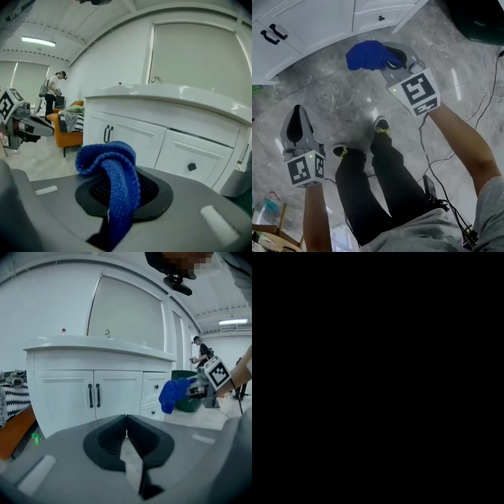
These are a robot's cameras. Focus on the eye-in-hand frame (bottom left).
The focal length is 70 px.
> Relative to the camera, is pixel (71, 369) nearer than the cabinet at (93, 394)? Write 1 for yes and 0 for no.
1
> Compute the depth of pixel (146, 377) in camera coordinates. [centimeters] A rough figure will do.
48 cm
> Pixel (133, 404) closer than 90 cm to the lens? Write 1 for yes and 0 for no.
1
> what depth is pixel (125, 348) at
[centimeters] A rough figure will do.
35 cm
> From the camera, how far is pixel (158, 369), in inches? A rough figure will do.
21 in
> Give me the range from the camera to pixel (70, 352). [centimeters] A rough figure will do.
27 cm
